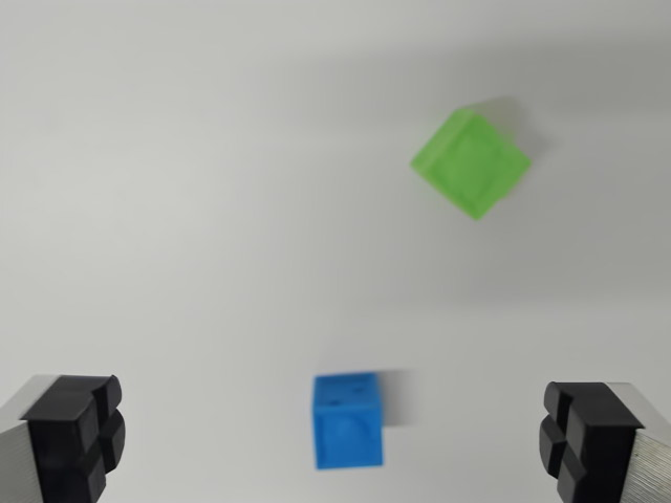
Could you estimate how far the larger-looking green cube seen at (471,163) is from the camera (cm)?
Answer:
36.2 centimeters
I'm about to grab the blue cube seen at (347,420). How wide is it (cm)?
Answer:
5.3 centimeters
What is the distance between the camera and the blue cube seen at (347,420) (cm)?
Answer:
40.8 centimeters
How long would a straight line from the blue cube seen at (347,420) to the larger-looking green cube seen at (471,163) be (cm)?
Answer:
21.2 centimeters
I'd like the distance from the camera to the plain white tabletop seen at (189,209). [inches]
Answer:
16.3 inches
